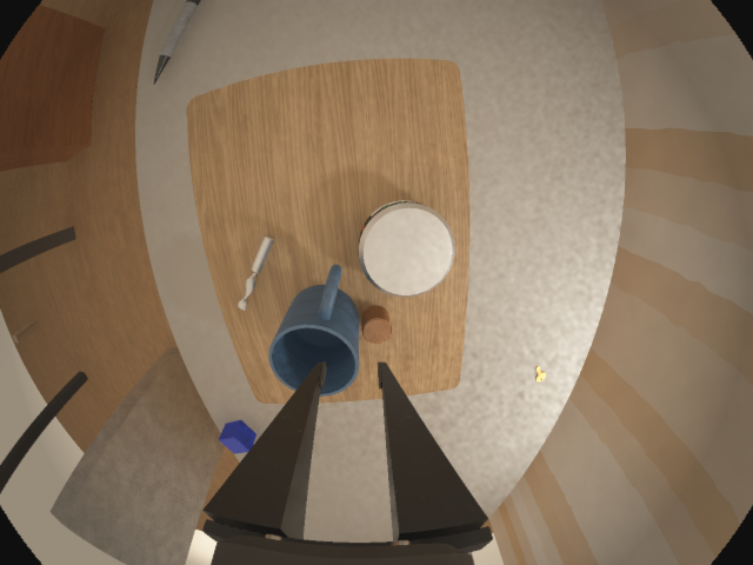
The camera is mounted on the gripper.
<question>the cube relative to the jaws, all three axes please
Measure in centimeters.</question>
<answer>Travel 18.1 centimetres to the left, 21.5 centimetres down and 9.2 centimetres forward.</answer>
<question>How do I reposition the tool tip sideways and up or down so it's aimed at the can seen at (406, 248) in centimeters?</question>
<answer>That's 4.4 centimetres to the right and 5.0 centimetres up.</answer>
<question>How would you describe where the drill bit is, relative to the fingers, on all three gripper axes in centimeters?</question>
<answer>9.7 centimetres to the left, 2.9 centimetres up and 11.0 centimetres forward in the hand's frame.</answer>
<question>to point at the key how must the gripper move in left right and up down
Measure in centimeters.</question>
<answer>Approximately 26.2 centimetres to the right and 14.4 centimetres down.</answer>
<question>Fingertips: closer than 8 centimetres to the mug?</question>
<answer>No.</answer>
<question>If the jaws kept going straight ahead, would they pass within 1.5 centimetres of the cylinder seen at (375, 324)?</question>
<answer>No.</answer>
